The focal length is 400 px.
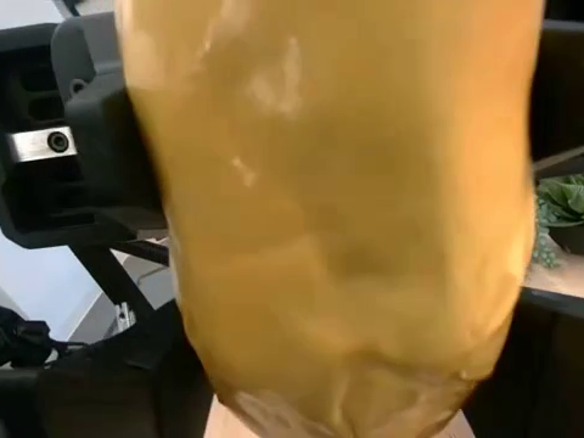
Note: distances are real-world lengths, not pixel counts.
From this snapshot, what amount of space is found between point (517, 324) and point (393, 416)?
27mm

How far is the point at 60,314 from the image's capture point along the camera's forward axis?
9.030ft

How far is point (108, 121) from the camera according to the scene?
56mm

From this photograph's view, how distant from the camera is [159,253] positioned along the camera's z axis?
56.7 cm

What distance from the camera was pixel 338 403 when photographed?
0.066 metres

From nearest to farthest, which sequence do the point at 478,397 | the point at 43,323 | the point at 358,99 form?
the point at 358,99 < the point at 478,397 < the point at 43,323

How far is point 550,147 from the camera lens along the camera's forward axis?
0.062 meters

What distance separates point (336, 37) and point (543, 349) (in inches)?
2.26

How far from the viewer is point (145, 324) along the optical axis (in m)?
0.072

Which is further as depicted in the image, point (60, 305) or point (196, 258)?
point (60, 305)

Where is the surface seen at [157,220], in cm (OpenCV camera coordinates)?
(-2.4, 0.0, 6.9)

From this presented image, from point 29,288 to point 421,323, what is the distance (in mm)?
3124

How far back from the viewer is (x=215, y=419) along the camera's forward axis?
461mm

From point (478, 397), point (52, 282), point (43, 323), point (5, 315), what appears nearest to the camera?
point (478, 397)

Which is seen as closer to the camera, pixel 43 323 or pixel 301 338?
pixel 301 338

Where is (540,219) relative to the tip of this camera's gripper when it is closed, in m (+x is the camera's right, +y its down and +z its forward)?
(0.257, -0.018, 0.313)

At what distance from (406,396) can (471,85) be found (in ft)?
0.165

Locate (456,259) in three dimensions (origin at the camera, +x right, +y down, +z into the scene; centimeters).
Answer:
(2.5, 0.6, 6.1)

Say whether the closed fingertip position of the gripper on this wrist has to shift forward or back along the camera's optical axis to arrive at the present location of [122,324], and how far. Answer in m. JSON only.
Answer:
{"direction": "forward", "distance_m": 0.481}

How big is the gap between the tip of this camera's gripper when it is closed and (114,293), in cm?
55.9

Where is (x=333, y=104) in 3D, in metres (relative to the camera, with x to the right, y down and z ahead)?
(0.006, -0.015, 0.053)

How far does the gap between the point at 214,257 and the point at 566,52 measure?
2.43 inches

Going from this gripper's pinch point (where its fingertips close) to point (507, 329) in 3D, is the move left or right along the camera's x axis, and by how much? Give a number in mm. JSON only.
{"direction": "right", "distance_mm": 29}

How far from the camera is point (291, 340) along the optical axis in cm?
6.4

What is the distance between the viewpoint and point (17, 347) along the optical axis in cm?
62.9

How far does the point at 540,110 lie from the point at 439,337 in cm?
3.9
